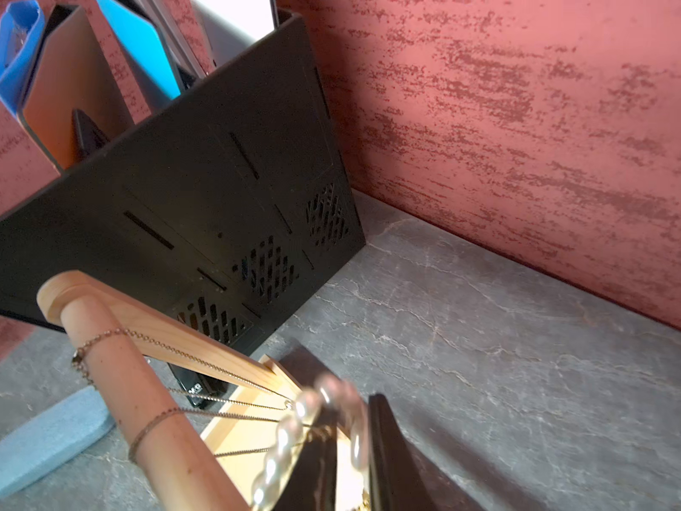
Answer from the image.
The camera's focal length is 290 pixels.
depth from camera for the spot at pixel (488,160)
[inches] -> Approximately 11.3 inches
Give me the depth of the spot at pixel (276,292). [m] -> Approximately 0.344 meters
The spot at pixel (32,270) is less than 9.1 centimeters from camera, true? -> No
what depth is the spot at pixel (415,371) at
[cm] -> Approximately 32.2 centimeters
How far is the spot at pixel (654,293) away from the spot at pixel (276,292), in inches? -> Approximately 15.6 inches
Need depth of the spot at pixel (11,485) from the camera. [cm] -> Approximately 34.4 centimeters
